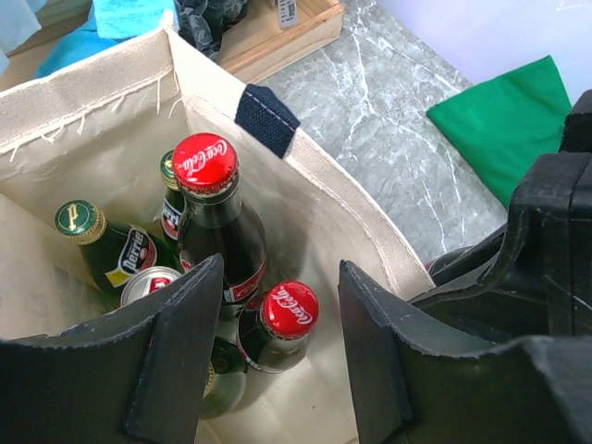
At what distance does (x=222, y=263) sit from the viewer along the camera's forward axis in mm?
156

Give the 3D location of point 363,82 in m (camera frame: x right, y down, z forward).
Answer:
(0.105, -0.217, 0.554)

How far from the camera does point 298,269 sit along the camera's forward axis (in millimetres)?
322

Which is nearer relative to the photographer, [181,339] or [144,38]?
[181,339]

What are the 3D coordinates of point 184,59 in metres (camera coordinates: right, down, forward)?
(-0.064, -0.095, 0.208)

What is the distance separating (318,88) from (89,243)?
401 mm

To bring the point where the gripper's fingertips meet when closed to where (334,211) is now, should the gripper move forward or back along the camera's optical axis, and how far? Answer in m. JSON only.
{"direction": "forward", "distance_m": 0.063}

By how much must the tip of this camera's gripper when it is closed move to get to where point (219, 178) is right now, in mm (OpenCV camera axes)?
(-25, -36, 1)

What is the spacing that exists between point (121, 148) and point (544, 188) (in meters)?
0.257

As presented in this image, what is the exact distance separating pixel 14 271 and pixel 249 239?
125 mm

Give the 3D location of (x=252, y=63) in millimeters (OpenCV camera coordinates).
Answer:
(-58, -218, 489)

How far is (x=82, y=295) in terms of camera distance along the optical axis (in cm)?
27.6

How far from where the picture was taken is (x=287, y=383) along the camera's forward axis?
0.381 m

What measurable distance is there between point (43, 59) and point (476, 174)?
0.612m

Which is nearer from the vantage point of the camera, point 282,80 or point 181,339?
point 181,339

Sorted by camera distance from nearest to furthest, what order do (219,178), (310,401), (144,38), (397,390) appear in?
(397,390) → (219,178) → (144,38) → (310,401)

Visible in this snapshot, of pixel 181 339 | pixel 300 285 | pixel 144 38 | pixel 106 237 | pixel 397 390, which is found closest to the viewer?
pixel 397 390

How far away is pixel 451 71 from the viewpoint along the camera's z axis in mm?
586

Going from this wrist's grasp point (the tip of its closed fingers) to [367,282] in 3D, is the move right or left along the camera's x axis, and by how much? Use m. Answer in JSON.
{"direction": "right", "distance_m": 0.029}

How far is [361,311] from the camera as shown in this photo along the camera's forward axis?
10.2cm

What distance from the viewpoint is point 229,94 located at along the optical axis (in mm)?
203

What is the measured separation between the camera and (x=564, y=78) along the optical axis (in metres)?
0.511

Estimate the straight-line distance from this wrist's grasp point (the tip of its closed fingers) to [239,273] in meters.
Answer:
0.095

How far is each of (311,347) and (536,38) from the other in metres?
0.527

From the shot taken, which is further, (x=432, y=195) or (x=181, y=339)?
(x=432, y=195)

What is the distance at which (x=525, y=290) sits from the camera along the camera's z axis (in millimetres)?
114

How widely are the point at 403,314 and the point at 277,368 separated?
0.181 m
